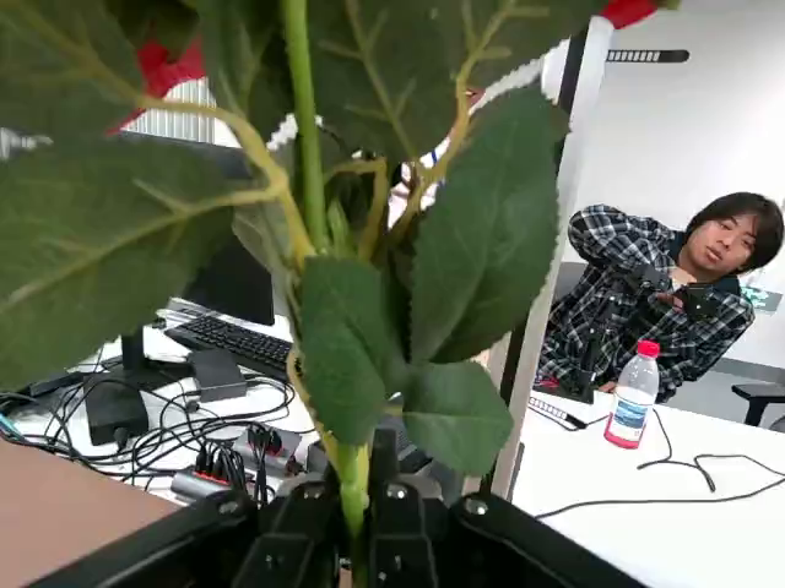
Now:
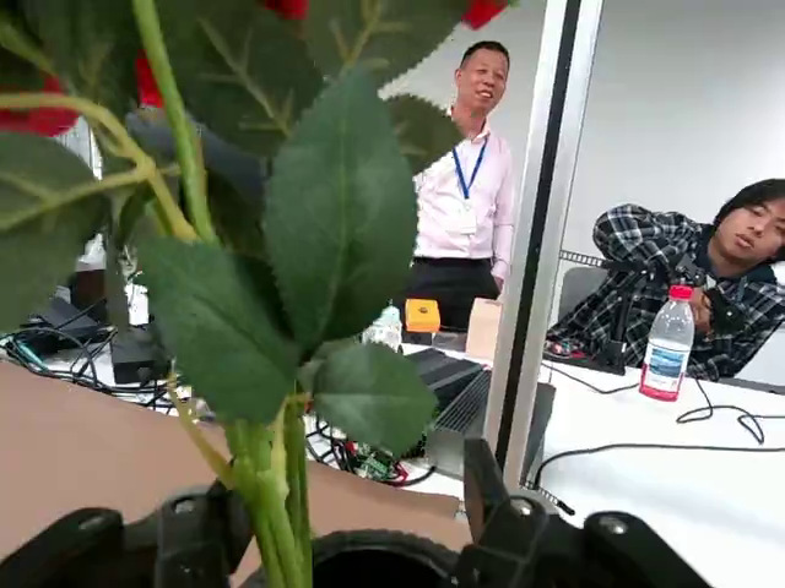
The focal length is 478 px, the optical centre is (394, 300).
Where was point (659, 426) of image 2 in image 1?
[620, 474]
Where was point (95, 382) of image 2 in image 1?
[70, 450]
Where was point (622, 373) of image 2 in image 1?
[590, 401]
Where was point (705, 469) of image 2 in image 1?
[660, 530]
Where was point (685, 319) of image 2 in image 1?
[650, 369]
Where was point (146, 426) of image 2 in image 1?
[127, 511]
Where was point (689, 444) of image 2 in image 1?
[648, 497]
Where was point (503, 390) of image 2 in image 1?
hidden
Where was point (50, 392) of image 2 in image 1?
[25, 469]
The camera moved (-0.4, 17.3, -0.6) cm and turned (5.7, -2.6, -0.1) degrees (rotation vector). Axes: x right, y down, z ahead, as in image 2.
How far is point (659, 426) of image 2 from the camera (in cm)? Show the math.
Match in image 1: (620, 474)
Lens distortion: small
With the camera's turn undone = (620, 474) rotated by (-5.7, 2.6, 0.1) degrees = (657, 535)
Parallax in y = 535 - 426 = 109 px
Pixels from centre = 535 - 300 = 235 px
Depth = (focal length × move down - pixels from centre × move ahead) / parallax = (478 × 17.3 - 235 × (-0.6)) / 109 = (8269.4 - (-141)) / 109 = 8410.4 / 109 = 77.2 cm
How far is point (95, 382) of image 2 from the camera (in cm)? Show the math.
Match in image 1: (70, 450)
Lens distortion: small
With the camera's turn undone = (70, 450) rotated by (-5.7, 2.6, 0.1) degrees = (89, 498)
Parallax in y = 498 - 382 = 116 px
Pixels from centre = 498 - 300 = 198 px
Depth = (focal length × move down - pixels from centre × move ahead) / parallax = (478 × 17.3 - 198 × (-0.6)) / 116 = (8269.4 - (-118.8)) / 116 = 8388.2 / 116 = 72.3 cm
